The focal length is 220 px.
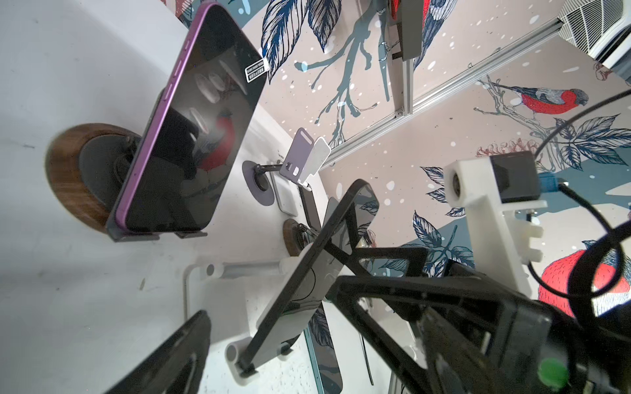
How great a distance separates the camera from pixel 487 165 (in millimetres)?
146

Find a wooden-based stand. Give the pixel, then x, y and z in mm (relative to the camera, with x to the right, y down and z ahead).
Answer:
(68, 177), at (-156, -9, 140)

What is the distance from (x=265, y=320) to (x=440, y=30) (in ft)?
2.717

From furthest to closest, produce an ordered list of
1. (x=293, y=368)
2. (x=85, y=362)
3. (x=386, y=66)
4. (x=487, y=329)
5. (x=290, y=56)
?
(x=386, y=66) → (x=290, y=56) → (x=293, y=368) → (x=85, y=362) → (x=487, y=329)

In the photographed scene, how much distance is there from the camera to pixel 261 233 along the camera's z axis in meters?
0.329

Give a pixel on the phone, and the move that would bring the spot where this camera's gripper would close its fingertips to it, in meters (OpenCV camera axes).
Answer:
(307,272), offset (-0.004, 0.000, 0.053)

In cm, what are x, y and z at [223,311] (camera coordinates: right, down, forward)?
(-8.6, 10.7, 21.2)

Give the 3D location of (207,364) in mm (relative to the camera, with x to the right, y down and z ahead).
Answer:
(-85, 128, 176)

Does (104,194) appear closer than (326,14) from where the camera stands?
Yes

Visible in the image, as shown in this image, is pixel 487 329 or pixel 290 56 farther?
pixel 290 56

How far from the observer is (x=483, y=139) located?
749 millimetres

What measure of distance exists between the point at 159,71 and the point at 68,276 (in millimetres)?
246

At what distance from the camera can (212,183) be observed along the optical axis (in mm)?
182

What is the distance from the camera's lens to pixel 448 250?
2.332 ft

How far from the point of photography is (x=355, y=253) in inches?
8.64

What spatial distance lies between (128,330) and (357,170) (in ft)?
2.778

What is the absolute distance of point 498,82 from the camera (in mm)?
778

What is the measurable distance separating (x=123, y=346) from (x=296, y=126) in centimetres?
70.9

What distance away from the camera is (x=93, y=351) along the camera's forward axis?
12.3cm
